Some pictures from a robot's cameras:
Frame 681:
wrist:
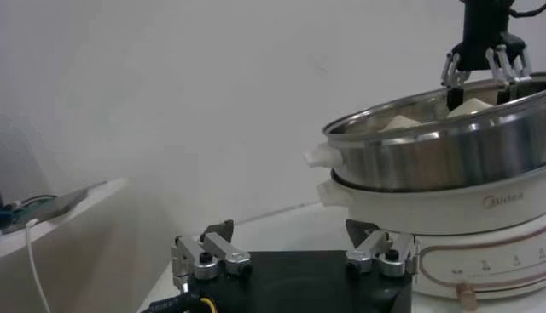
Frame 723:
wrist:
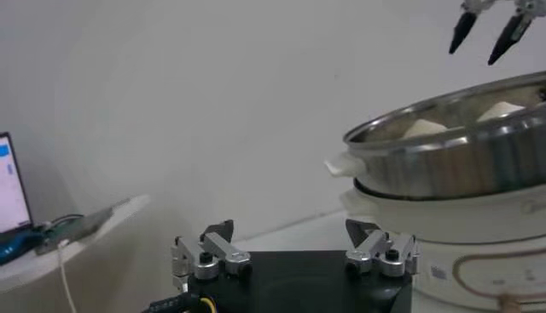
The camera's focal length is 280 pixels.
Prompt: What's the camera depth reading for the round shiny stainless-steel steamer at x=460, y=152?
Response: 269 mm.

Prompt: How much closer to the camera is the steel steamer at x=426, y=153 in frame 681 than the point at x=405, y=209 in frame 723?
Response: 44 mm.

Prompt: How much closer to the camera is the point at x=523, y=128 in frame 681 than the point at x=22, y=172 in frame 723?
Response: 529 mm.

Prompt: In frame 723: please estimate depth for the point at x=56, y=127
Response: 757 mm.

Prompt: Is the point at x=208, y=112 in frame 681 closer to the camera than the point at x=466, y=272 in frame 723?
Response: No.

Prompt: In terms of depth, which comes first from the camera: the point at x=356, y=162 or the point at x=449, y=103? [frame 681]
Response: The point at x=356, y=162.

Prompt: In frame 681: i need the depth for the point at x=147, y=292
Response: 825 mm.

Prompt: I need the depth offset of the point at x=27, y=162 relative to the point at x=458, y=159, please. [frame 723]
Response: 508 mm.

